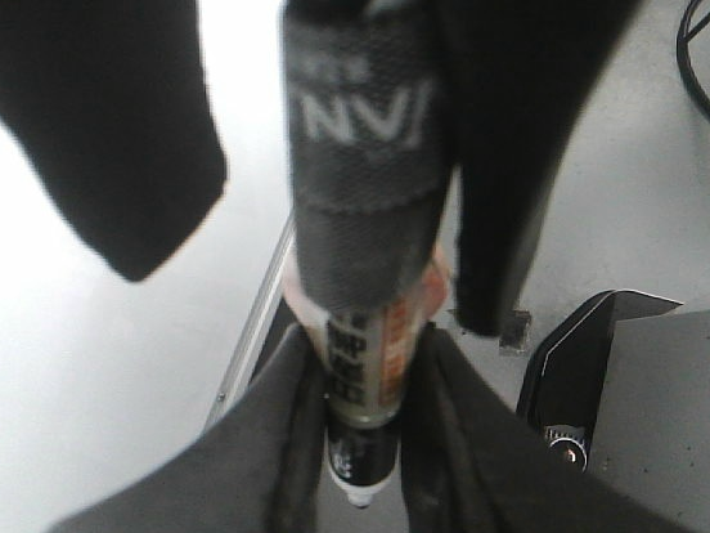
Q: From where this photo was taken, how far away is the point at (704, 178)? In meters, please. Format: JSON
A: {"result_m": 1.109}
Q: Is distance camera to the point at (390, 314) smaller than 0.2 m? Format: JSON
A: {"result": true}
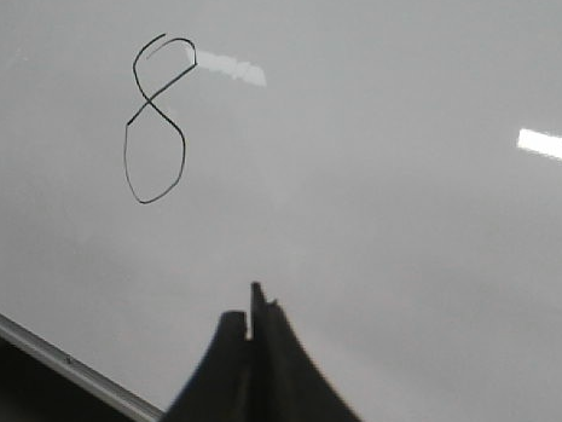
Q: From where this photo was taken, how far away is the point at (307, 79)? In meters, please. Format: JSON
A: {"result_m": 0.402}
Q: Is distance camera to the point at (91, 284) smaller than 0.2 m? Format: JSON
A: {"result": false}
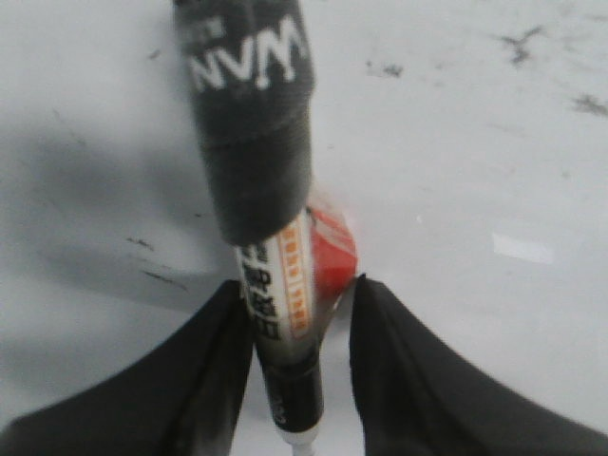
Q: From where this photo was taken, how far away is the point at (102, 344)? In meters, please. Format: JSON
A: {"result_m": 0.171}
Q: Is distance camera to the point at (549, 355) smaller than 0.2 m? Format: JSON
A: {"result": true}
